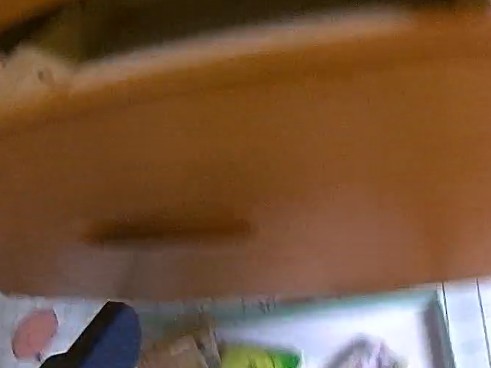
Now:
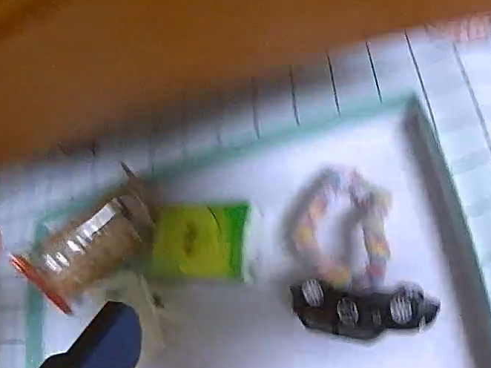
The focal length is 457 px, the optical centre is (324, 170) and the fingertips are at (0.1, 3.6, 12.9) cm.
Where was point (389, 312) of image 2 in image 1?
out of view
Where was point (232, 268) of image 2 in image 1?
out of view
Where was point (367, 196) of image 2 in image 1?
[391, 365]
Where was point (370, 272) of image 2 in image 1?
out of view
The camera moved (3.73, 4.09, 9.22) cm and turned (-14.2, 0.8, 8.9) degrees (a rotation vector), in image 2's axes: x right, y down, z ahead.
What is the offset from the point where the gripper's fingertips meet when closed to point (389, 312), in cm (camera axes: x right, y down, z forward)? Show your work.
Match in image 1: out of view, so can't triangulate
Depth ≈ 21.3 cm
Right of the camera ≈ 3.1 cm
Down from the camera ≈ 6.9 cm
From the fingertips = (right, down, depth) - fingertips = (3.1, 6.9, 21.3) - (0.1, 3.6, 12.9) = (3.0, 3.3, 8.4) cm
If I closed now, would that point be between the fingertips? no
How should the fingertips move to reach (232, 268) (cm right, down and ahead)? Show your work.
Match in image 1: out of view, so can't triangulate
Depth ≈ 24.9 cm
Right of the camera ≈ -5.2 cm
Down from the camera ≈ 5.5 cm
From the fingertips = (right, down, depth) - fingertips = (-5.2, 5.5, 24.9) - (0.1, 3.6, 12.9) = (-5.3, 1.9, 12.0) cm
If I closed now, would that point be between the fingertips? no
